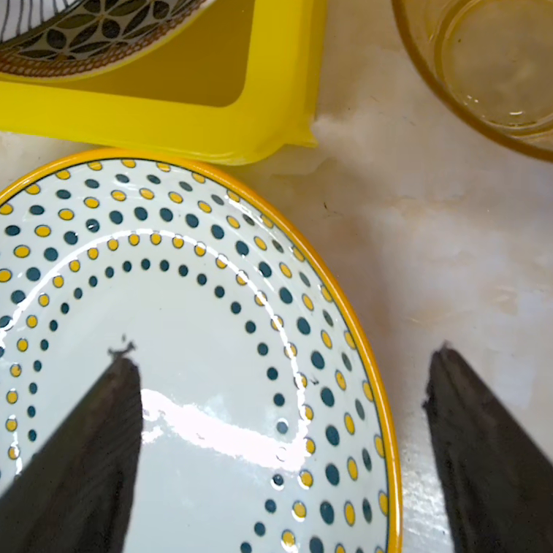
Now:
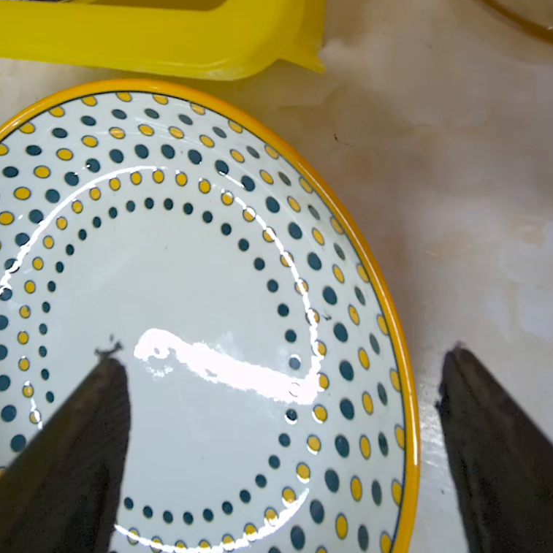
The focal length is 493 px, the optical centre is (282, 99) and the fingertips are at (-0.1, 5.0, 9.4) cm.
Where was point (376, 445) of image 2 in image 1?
[360, 512]
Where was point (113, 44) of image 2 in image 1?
[131, 129]
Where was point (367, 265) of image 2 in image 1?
[353, 332]
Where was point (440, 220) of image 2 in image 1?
[422, 288]
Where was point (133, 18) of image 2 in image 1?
[153, 109]
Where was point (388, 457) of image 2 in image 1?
[372, 524]
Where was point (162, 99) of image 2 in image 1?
[164, 167]
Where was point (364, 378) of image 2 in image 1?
[350, 443]
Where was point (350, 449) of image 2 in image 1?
[334, 516]
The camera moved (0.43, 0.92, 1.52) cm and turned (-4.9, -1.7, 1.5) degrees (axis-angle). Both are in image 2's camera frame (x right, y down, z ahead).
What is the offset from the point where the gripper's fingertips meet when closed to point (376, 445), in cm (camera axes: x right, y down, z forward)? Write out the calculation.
Match in image 1: (360, 512)
Lens distortion: small
Corrected for the turn = (360, 512) rotated by (4.9, 1.7, -1.5) degrees = (379, 445)
Shift in x = 379 - 376 = 3 px, too small to triangulate
Depth ≈ 16.0 cm
Right of the camera ≈ 3.1 cm
Down from the camera ≈ 10.6 cm
Offset = (right, down, depth) - fingertips = (3.1, 10.6, 16.0) - (-0.1, 5.0, 9.4) = (3.2, 5.6, 6.6) cm
Is that point where the fingertips would close? no
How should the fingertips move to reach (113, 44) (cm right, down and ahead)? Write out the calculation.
Match in image 1: (131, 129)
Lens distortion: small, but non-square pixels can throw off triangulation
Depth ≈ 10.8 cm
Right of the camera = (x - centre x) · depth / focal length = (113 - 282) · 10.8 / 493 = -3.7 cm
Down from the camera = (y - centre y) · depth / focal length = (44 - 99) · 10.8 / 493 = -1.2 cm
Offset = (right, down, depth) - fingertips = (-3.7, -1.2, 10.8) - (-0.1, 5.0, 9.4) = (-3.6, -6.2, 1.4) cm
Is that point where the fingertips would close? no
